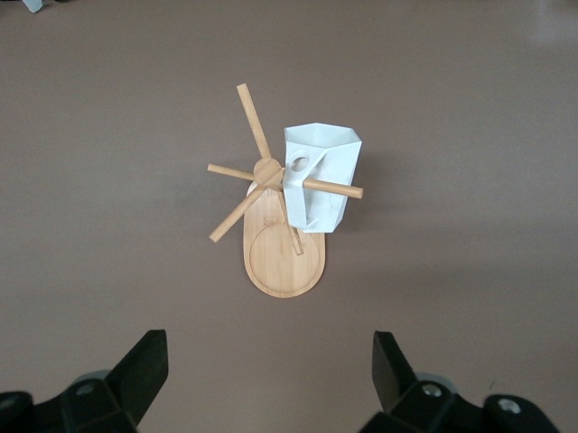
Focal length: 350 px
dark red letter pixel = no dark red letter visible
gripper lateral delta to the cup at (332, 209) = right 2.0 in
